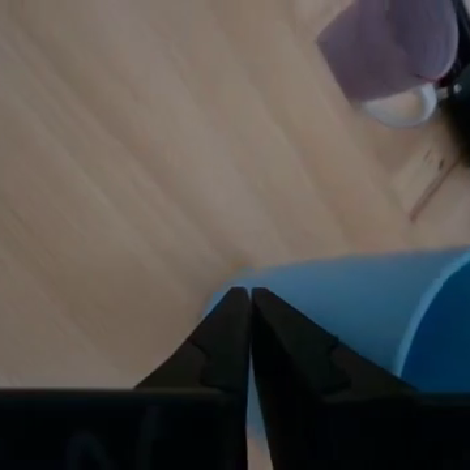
Query: How far forward is the purple-grey mug at 388,43, measured from the fingertips along where the gripper points?
a. 13.3 centimeters
b. 24.8 centimeters
Result: b.
Query: Determine the vertical component, in the gripper camera image, of the purple-grey mug at 388,43's offset from the gripper's pointing line.
a. 8.6 centimeters up
b. 8.6 centimeters down
Result: a.
Query: Would lining up on the purple-grey mug at 388,43 mean heading right?
a. No
b. Yes
Result: b.
